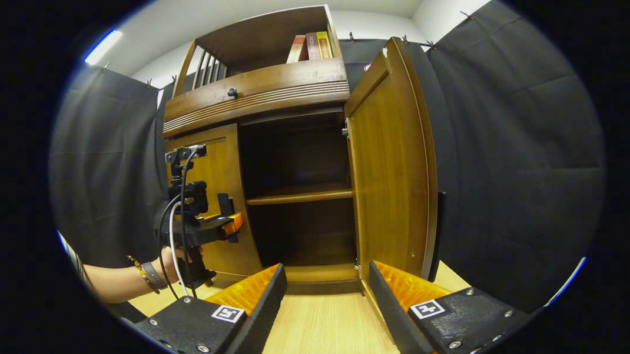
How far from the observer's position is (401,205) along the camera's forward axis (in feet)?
0.632

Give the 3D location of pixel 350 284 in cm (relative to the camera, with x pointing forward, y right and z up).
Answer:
(54.5, 12.0, -42.0)

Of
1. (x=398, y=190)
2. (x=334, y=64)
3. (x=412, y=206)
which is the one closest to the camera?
(x=412, y=206)

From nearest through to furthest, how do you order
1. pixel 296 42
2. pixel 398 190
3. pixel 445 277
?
1. pixel 398 190
2. pixel 445 277
3. pixel 296 42

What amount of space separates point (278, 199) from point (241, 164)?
138 mm

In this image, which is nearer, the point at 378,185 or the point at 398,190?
the point at 398,190

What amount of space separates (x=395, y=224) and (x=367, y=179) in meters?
0.124

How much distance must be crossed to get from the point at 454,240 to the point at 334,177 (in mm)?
931

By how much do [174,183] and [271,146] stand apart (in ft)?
1.964

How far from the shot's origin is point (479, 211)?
76.4 cm

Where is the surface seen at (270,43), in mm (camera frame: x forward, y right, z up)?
(684, -224, 744)

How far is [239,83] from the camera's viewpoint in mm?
420

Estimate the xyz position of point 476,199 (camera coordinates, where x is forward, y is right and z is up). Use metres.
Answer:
(0.783, 0.929, -0.149)

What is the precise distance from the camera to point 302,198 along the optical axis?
452 millimetres

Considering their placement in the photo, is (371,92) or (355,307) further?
(355,307)

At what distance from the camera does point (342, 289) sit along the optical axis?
0.520 metres

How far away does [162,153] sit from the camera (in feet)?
3.358

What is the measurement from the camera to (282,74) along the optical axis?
0.408 m

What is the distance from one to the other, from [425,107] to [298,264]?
2.068 ft

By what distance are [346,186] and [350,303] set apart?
0.409m

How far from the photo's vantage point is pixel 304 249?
711 mm

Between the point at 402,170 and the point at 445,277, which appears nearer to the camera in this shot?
the point at 402,170

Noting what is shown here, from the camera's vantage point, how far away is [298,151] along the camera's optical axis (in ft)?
2.702
